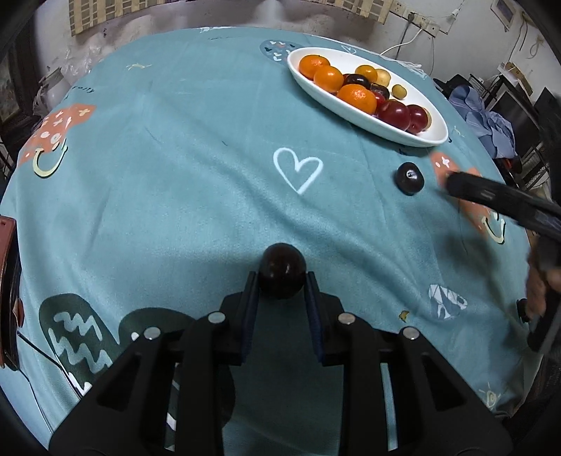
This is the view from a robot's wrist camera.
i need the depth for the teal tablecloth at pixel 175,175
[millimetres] 148 mm from the camera.
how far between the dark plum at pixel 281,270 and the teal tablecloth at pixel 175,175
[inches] I get 4.3 in.
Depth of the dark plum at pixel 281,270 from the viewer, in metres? 0.112 m.
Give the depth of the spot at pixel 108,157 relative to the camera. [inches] 5.6 in or so.
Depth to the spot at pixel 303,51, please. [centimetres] About 25.3 cm from the camera.
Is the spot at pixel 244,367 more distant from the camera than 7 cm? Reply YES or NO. YES
